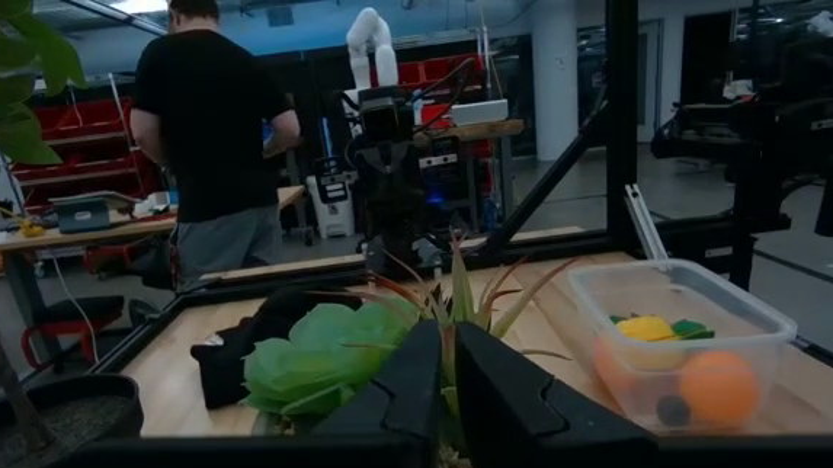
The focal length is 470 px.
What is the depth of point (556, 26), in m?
4.71
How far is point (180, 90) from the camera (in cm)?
128.5
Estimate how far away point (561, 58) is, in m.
4.77
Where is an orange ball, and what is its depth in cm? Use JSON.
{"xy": [720, 390], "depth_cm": 33.0}
